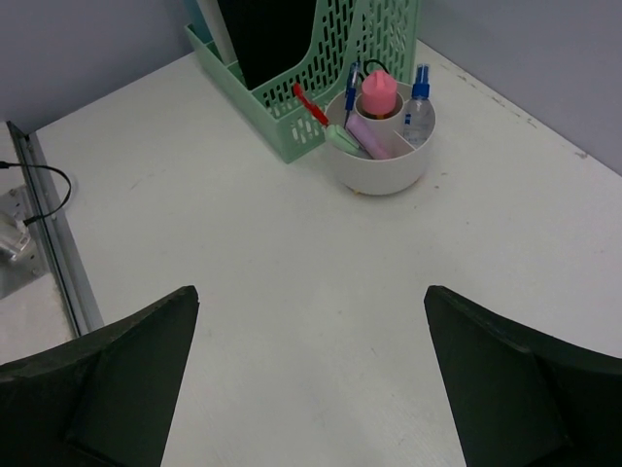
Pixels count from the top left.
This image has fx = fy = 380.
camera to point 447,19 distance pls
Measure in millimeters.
Looks like 639 mm.
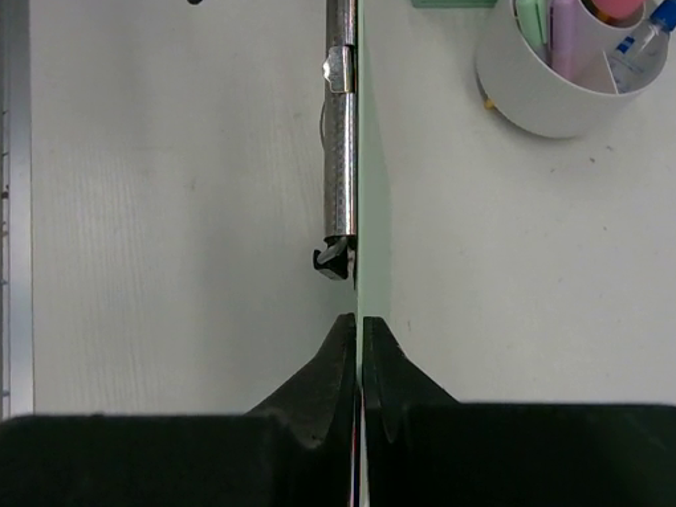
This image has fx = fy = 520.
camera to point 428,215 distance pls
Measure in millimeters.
Looks like 447 mm.
